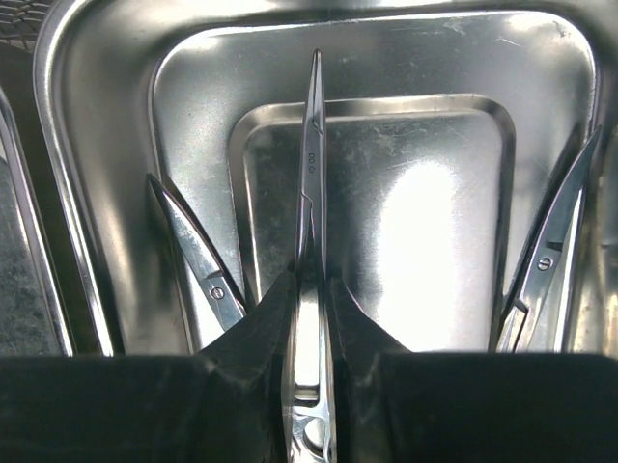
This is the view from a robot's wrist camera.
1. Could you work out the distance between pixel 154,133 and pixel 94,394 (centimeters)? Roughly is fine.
roughly 12 centimeters
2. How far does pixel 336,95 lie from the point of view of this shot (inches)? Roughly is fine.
It's about 5 inches away.
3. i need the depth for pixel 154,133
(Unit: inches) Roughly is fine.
Pixel 154,133 sits about 6 inches away.
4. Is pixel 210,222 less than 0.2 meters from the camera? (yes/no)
Yes.
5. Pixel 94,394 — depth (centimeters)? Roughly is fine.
About 3 centimeters from the camera.
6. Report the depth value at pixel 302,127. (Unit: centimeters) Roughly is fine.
It's roughly 14 centimeters from the lens.
